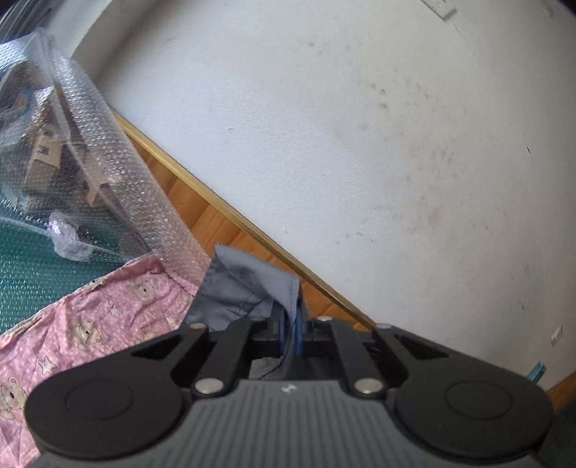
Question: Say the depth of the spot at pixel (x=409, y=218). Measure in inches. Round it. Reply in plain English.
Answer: Maybe 22 inches.

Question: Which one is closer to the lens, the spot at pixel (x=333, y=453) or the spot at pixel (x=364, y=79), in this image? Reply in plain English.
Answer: The spot at pixel (x=333, y=453) is nearer the lens.

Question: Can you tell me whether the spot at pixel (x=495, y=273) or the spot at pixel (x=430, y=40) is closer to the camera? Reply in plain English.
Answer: The spot at pixel (x=430, y=40), I think.

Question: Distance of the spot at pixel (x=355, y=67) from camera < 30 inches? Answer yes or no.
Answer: Yes

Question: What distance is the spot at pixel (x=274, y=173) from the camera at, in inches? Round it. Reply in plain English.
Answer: The camera is 22 inches from the spot at pixel (x=274, y=173).

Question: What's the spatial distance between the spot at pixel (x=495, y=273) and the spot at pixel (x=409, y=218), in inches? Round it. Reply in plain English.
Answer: Somewhere around 14 inches.

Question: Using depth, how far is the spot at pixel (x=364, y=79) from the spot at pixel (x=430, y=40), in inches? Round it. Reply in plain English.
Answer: Just about 8 inches.

